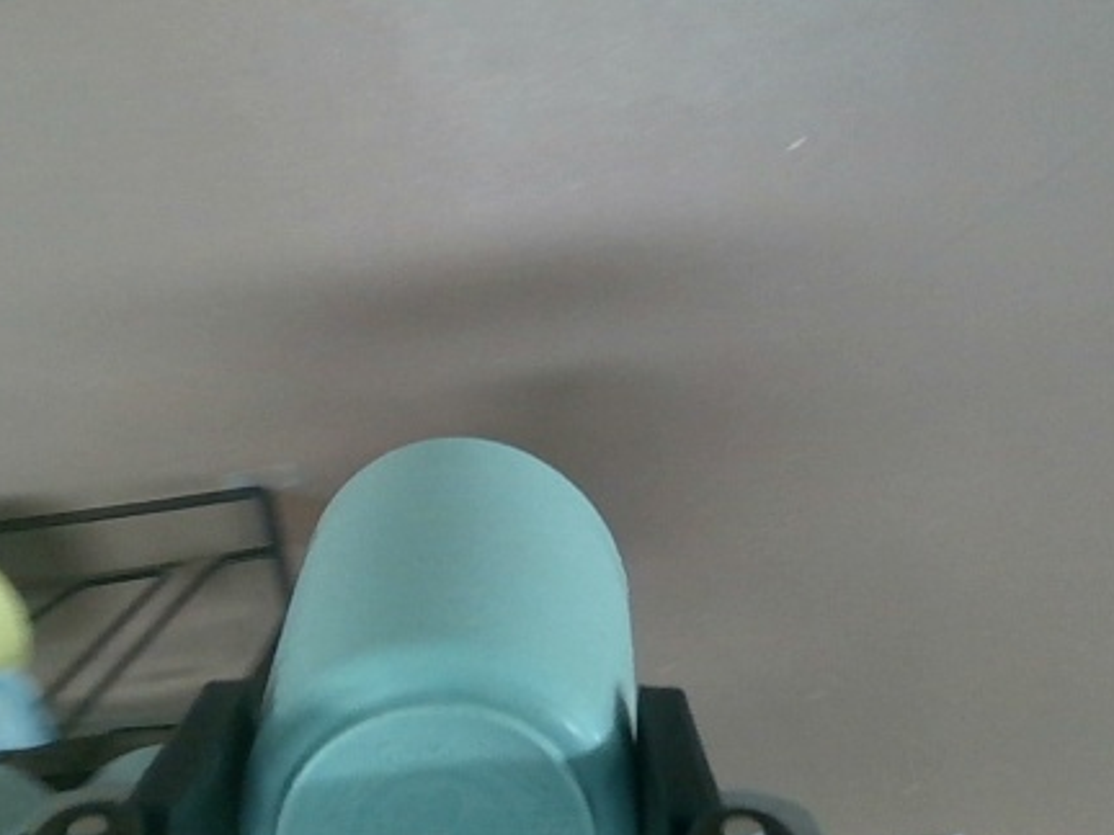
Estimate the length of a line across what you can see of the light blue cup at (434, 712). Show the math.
Real size ≈ 5.2 cm
Endpoints: (264, 712), (633, 712)
Size in pixels = 633 − 264 = 369 px
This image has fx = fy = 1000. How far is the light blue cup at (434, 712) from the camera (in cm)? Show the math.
Depth = focal length × real size / size in pixels = 1000 × 5.2 / 369 = 14.1 cm
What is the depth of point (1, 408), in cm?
42.0
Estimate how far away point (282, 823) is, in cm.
13.2
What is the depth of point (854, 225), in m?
0.395
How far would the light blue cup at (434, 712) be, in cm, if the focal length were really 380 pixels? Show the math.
Depth = focal length × real size / size in pixels = 380 × 5.2 / 369 = 5.4 cm
